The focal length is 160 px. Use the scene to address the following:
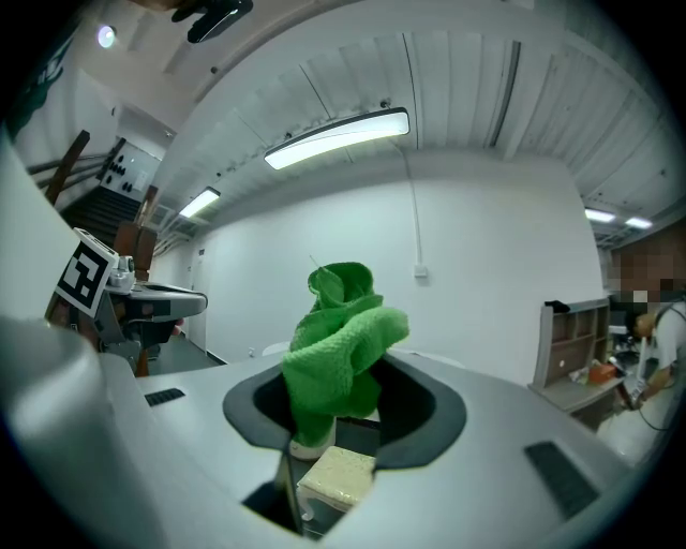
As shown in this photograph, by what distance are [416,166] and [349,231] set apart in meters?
0.87

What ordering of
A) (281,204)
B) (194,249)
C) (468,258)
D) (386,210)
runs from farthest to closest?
(194,249)
(281,204)
(386,210)
(468,258)

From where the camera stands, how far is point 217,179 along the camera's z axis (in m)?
1.73

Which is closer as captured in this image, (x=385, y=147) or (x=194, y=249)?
(x=385, y=147)

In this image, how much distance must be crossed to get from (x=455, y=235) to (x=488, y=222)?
305 millimetres

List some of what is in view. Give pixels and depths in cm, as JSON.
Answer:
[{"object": "green cloth", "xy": [340, 350], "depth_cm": 6.2}]

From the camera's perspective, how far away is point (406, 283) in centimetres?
114.1

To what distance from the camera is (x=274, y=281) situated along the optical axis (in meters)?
1.63

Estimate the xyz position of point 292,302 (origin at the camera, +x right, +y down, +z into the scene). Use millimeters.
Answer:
(-486, 298, 1500)

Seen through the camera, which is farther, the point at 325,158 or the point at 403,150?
the point at 325,158

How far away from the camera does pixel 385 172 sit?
1.36 meters

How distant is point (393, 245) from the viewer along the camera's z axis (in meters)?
1.22

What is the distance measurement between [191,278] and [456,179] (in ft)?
14.48

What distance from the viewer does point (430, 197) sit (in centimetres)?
116.8

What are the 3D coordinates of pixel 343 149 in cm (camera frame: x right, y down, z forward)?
(0.7, -123.4, 141.1)

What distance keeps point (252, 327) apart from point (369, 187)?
6.350ft

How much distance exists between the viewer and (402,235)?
121.0 centimetres

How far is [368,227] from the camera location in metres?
1.33
